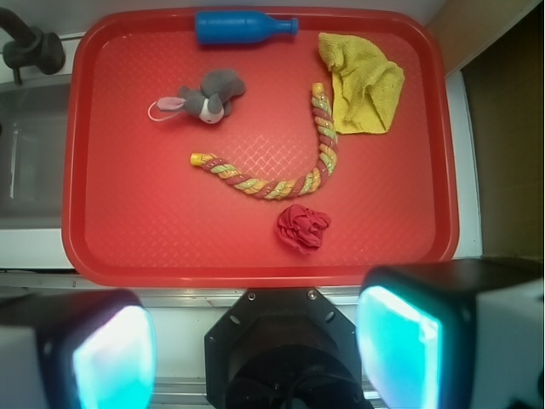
(1) Suppose the robot wants the red tray located at (x=129, y=231) dead centre in its view. Should it rotate the camera right or left?
Solution: left
(2) Taking x to grow rightward, would the offset dx = x_centre - x_object for the red tray located at (x=129, y=231) be negative or positive?
Solution: positive
